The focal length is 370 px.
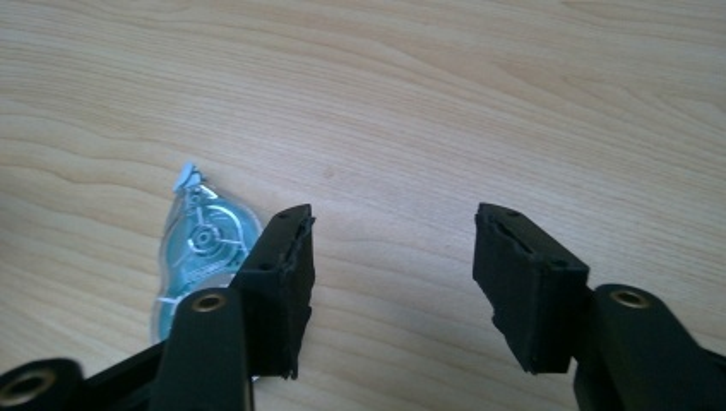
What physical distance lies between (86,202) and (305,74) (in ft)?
0.40

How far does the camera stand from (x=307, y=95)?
189 mm

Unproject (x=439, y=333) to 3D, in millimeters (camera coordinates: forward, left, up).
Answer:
(133, -27, -46)

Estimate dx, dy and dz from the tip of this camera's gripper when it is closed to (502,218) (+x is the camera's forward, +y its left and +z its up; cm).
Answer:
(-2.1, -2.6, 0.3)

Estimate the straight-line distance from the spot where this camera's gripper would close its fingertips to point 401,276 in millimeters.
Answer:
38

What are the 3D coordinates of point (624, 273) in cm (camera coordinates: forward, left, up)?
(13.6, -9.7, -2.5)

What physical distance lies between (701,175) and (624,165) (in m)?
0.03

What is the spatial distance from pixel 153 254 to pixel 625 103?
0.22 m

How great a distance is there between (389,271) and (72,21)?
259 mm

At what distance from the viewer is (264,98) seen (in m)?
0.19

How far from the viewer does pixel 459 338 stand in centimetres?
13.2

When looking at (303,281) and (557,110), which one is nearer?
(303,281)

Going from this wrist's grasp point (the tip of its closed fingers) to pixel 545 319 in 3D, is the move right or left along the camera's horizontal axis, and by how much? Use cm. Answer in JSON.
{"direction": "right", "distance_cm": 2.6}

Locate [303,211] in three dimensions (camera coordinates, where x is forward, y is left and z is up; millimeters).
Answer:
(106, 17, -2)

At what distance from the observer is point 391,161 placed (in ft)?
0.55

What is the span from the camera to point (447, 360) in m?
0.13

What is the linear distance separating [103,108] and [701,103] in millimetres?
292

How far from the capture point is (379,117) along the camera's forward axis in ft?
0.58

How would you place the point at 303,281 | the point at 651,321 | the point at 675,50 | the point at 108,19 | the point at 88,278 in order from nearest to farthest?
the point at 651,321 → the point at 303,281 → the point at 88,278 → the point at 675,50 → the point at 108,19

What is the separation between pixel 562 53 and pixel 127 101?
8.96 inches

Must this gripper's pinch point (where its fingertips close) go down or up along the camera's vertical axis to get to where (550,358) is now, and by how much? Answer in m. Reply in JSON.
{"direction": "down", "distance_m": 0.024}

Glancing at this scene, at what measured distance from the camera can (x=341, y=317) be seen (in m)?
0.14

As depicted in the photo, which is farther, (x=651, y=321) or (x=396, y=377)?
(x=396, y=377)

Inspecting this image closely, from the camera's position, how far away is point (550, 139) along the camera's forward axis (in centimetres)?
16.4

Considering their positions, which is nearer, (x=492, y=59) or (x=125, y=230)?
(x=125, y=230)

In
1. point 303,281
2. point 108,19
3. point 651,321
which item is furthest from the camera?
point 108,19

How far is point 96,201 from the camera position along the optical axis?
0.17 meters
